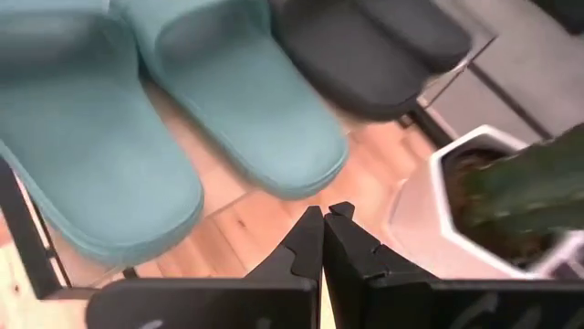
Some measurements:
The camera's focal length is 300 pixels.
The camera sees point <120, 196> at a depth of 6.4 inches.
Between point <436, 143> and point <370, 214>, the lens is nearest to point <370, 214>.
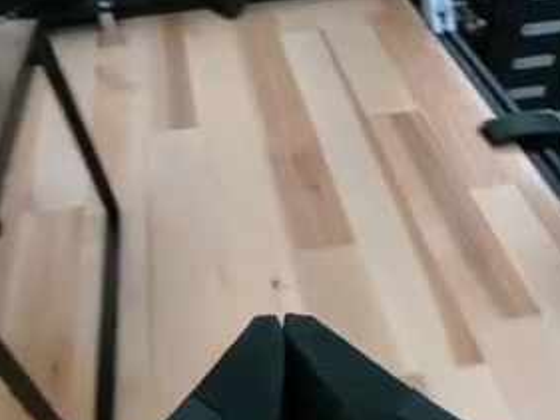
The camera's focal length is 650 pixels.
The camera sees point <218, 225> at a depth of 17.3 inches.
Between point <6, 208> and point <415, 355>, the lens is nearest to point <415, 355>.
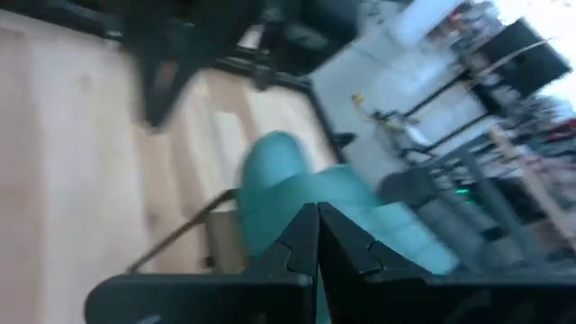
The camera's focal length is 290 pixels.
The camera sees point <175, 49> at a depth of 4.9 inches.
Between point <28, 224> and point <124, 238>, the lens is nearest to point <28, 224>.
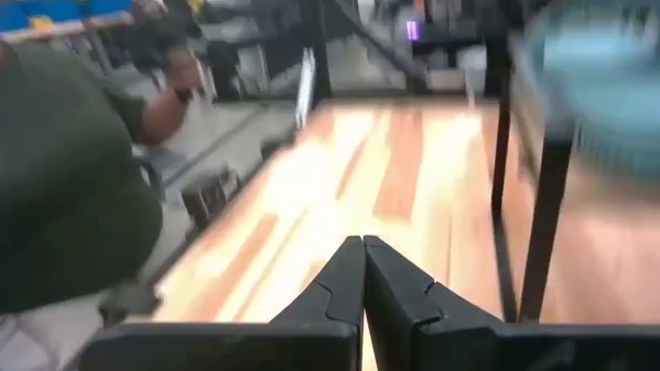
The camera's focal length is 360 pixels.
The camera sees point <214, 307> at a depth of 12.7 inches.
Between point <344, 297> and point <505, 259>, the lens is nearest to point <344, 297>.
